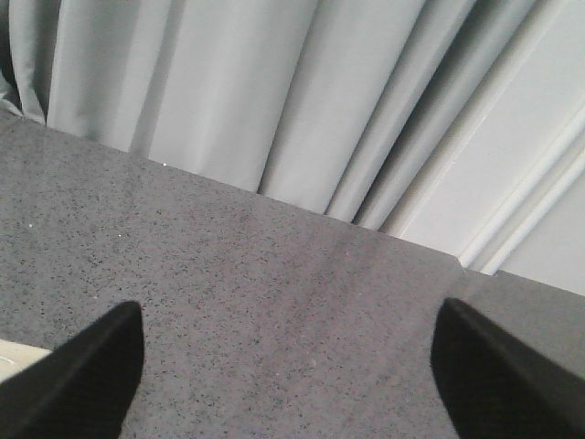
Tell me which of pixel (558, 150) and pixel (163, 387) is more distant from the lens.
Pixel (558, 150)
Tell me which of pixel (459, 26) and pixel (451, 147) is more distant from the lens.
Pixel (451, 147)
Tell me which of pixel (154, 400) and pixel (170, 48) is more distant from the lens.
Pixel (170, 48)
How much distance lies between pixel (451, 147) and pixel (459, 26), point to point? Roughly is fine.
Roughly 169 millimetres
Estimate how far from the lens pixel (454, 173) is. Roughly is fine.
Roughly 659 millimetres
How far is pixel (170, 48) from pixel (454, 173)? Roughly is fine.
Roughly 430 millimetres
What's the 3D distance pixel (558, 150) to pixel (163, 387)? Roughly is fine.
Roughly 589 millimetres
